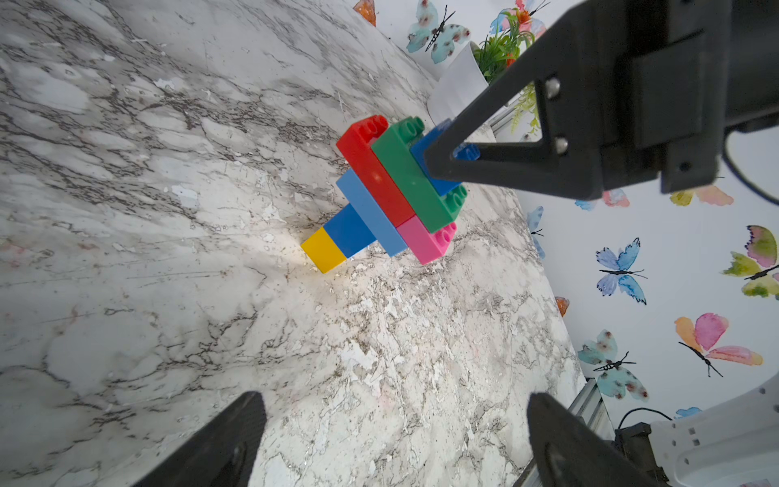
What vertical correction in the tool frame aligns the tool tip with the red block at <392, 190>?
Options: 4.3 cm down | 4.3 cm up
4.3 cm up

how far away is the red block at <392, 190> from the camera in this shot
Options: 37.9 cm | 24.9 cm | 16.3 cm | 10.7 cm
16.3 cm

